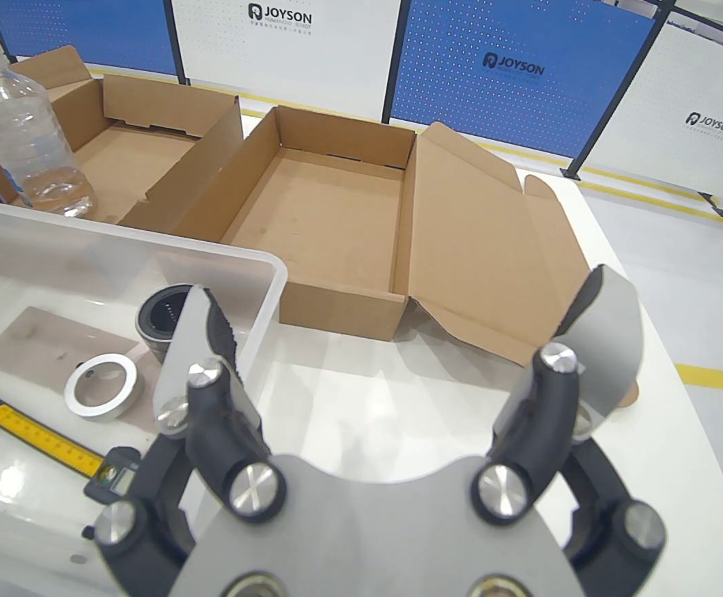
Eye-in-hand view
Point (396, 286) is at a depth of 329 mm.
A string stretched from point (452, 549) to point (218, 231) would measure 375 mm.
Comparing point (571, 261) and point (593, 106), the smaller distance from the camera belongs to point (571, 261).
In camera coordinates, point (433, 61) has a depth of 1911 mm.
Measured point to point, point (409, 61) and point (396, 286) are 2221 mm apart.
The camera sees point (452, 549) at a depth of 51 mm.
